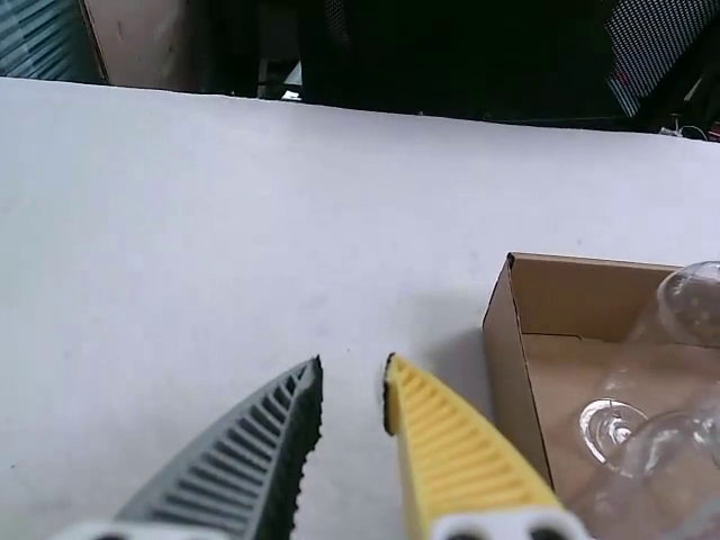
Of the spot at pixel x=260, y=401 and the spot at pixel x=654, y=128, which lies nearer to the camera? Format: JSON

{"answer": "spot at pixel x=260, y=401"}

Depth reading at the spot at pixel x=70, y=447? Report lengths in centimetres. Format: JSON

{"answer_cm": 21.0}

the spot at pixel x=618, y=110 further than 100 cm from cam
Format: JSON

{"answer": false}

Compute the depth of the spot at pixel x=212, y=306 in camera coordinates. Report lengths in centimetres. Format: JSON

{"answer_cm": 27.0}

Length of the straight line joining the spot at pixel x=260, y=401 and the spot at pixel x=70, y=447? Report lengths in centimetres. Format: JSON

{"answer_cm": 14.9}

Camera distance of the spot at pixel x=402, y=351? Report lengths in centimetres. Format: JSON

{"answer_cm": 25.9}

From where this photo was taken, how far away is the spot at pixel x=543, y=291? Report lengths in centimetres. Format: JSON

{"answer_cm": 25.1}

